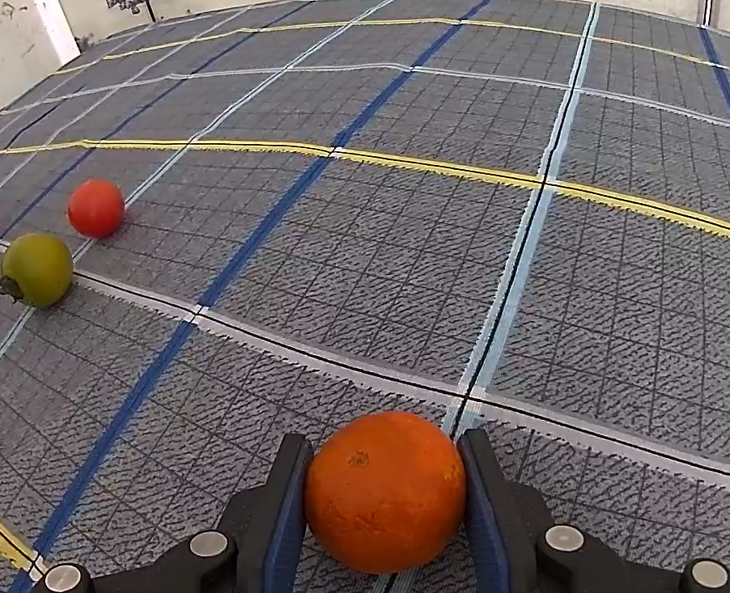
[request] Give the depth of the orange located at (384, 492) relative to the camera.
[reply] 94 mm.
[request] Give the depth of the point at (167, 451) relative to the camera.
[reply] 142 mm.
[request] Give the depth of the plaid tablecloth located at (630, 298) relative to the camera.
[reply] 151 mm.
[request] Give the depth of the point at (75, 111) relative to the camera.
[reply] 418 mm.
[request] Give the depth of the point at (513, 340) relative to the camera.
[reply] 148 mm.
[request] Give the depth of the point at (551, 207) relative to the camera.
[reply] 188 mm.
